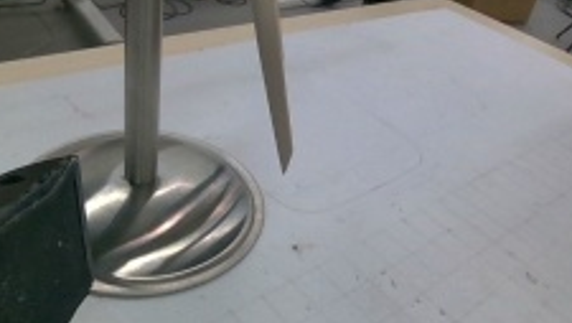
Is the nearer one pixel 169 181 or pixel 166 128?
pixel 169 181

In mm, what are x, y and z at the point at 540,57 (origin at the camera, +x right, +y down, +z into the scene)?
(318, -131, 679)

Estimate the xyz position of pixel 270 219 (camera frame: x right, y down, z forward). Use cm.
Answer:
(-0.9, 3.6, 34.1)

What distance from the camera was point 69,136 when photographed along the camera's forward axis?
37.6cm

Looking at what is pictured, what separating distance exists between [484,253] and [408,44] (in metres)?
0.345

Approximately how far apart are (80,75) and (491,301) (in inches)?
13.66

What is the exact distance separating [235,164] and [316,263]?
9.8 centimetres

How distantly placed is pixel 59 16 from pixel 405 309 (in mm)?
1997

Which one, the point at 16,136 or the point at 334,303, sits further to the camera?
the point at 16,136

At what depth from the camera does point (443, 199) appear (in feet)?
1.280

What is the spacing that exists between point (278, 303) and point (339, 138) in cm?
17.9

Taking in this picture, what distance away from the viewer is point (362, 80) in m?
0.530

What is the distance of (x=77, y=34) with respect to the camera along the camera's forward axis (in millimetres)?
1896

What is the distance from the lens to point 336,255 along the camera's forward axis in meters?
0.324

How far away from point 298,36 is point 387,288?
0.357 m

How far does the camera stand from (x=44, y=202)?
7.4cm

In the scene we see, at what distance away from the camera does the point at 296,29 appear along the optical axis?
613 millimetres

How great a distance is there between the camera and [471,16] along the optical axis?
0.765m

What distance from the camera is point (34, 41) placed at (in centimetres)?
179.5

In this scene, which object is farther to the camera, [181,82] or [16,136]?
[181,82]

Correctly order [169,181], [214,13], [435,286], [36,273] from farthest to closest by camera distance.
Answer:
[214,13]
[169,181]
[435,286]
[36,273]

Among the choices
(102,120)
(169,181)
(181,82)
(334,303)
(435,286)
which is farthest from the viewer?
(181,82)

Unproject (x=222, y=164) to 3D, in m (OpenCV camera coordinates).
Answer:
(-0.042, 0.002, 0.369)
